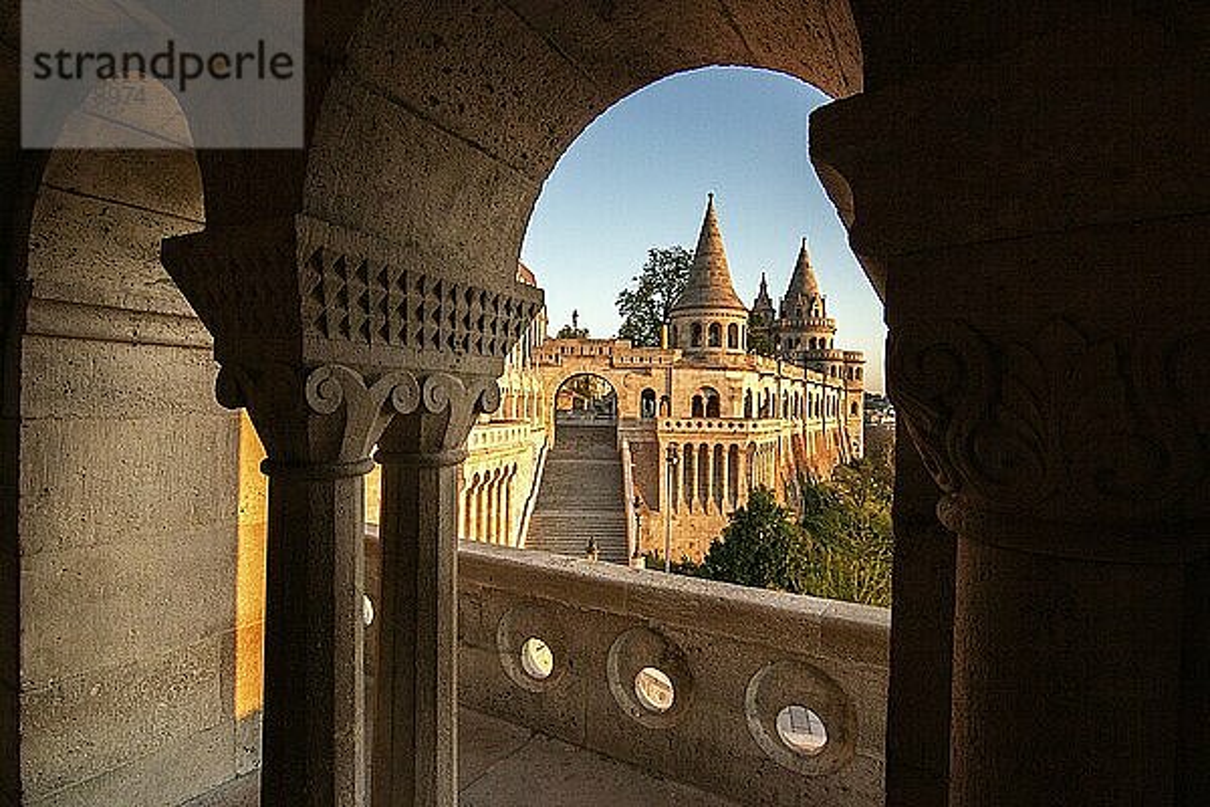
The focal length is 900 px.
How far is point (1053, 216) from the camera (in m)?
1.33
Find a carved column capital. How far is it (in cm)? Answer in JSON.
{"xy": [317, 412], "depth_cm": 219.6}
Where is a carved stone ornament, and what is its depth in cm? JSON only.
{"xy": [343, 301], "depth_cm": 223.6}
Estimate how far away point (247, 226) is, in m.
2.17
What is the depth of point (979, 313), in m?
1.38
